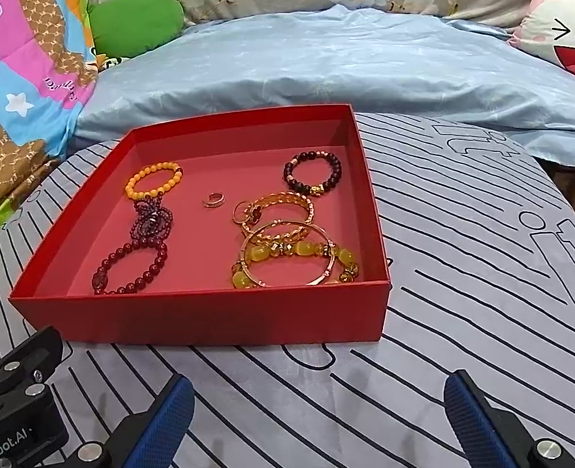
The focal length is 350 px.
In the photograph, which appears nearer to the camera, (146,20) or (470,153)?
(470,153)

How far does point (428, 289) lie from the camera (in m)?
0.21

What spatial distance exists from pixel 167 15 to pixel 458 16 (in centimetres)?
99.3

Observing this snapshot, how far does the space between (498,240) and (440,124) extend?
0.745 feet

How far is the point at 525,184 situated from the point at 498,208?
0.07m

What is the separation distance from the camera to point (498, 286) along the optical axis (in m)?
0.20

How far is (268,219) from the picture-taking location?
0.28m

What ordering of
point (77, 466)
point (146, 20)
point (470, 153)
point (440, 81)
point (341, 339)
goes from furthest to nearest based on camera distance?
point (146, 20) > point (440, 81) > point (470, 153) > point (341, 339) > point (77, 466)

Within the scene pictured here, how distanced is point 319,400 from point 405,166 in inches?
9.54

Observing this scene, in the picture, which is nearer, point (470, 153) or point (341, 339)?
point (341, 339)

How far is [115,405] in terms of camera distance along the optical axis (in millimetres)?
173

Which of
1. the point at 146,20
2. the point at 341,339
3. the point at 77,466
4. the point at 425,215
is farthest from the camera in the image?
the point at 146,20

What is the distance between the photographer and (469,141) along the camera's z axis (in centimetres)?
36.7

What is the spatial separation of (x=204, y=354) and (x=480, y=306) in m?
0.17

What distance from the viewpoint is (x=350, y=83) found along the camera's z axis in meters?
0.48

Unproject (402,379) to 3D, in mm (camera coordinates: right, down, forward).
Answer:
(60, 76, 167)

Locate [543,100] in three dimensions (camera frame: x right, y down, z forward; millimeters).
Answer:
(409, -242, 442)

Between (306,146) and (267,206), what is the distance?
0.11 m

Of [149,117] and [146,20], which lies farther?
[146,20]

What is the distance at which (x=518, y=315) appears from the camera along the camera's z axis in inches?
7.22

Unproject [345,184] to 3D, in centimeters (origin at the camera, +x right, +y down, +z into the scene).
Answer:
(5.1, -4.5, 30.8)

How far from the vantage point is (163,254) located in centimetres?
25.8

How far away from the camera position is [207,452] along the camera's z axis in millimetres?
150
